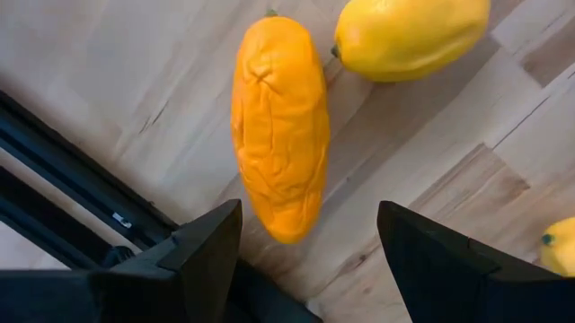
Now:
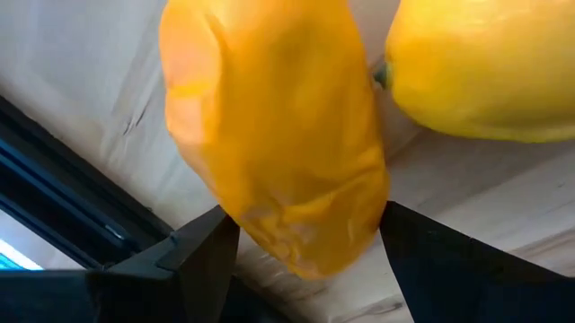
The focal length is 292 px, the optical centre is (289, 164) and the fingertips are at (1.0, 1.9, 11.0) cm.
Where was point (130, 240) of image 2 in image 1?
[136, 227]
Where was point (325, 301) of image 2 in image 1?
[307, 269]
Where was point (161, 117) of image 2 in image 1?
[175, 115]
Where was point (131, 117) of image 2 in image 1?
[149, 118]
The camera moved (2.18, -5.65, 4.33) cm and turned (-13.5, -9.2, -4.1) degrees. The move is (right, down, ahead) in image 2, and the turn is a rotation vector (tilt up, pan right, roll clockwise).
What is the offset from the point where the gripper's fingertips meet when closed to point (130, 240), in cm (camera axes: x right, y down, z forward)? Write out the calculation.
In image 1: (136, 227)
Lens distortion: small
With the camera's turn undone = (136, 227) rotated by (13.5, 9.2, 4.1) degrees = (192, 147)
Disparity in y = 147 - 240 = -93 px
Pixels from centre = 147 - 164 = -17 px
Depth = (focal length * move down - pixels from centre * move ahead) / disparity = (292 * (-5.65) - (-17) * 4.33) / (-93) = (-1649.8 - (-73.61)) / (-93) = -1576.19 / (-93) = 16.9 cm
Right of the camera = (x - centre x) * depth / focal length = (130 - 289) * 16.9 / 292 = -9.2 cm
Down from the camera = (y - centre y) * depth / focal length = (240 - 164) * 16.9 / 292 = 4.4 cm
From the fingertips = (right, down, depth) - fingertips = (-9.2, 4.4, 16.9) - (1.0, 1.9, 11.0) = (-10.2, 2.5, 5.9) cm
Would the fingertips close on that exact spot? no
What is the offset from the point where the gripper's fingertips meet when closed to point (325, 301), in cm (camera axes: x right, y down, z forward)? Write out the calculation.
In image 1: (307, 269)
Lens distortion: small
With the camera's turn undone = (307, 269) rotated by (13.5, 9.2, 4.1) degrees = (348, 200)
Disparity in y = 200 - 301 = -101 px
Pixels from centre = 200 - 164 = 36 px
Depth = (focal length * move down - pixels from centre * move ahead) / disparity = (292 * (-5.65) - 36 * 4.33) / (-101) = (-1649.8 - 155.88) / (-101) = -1805.68 / (-101) = 17.9 cm
Right of the camera = (x - centre x) * depth / focal length = (325 - 289) * 17.9 / 292 = 2.2 cm
Down from the camera = (y - centre y) * depth / focal length = (301 - 164) * 17.9 / 292 = 8.4 cm
From the fingertips = (right, down, depth) - fingertips = (2.2, 8.4, 17.9) - (1.0, 1.9, 11.0) = (1.2, 6.5, 6.9) cm
Would the fingertips close on that exact spot? no
